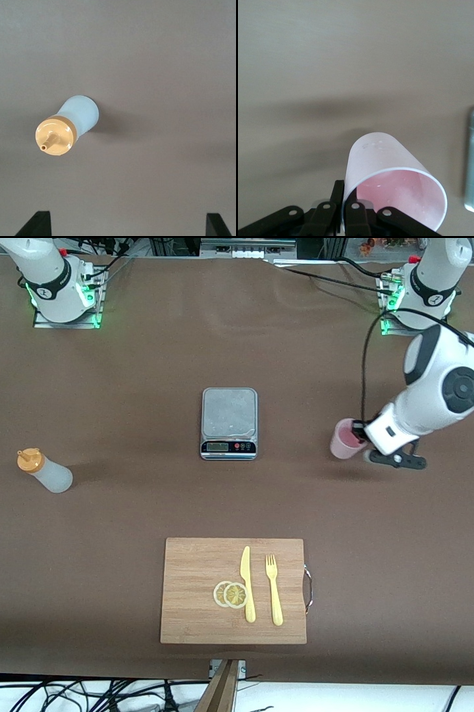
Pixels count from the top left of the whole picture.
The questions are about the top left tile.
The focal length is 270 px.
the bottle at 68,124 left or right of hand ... Left.
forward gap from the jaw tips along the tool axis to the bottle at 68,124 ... 0.208 metres.
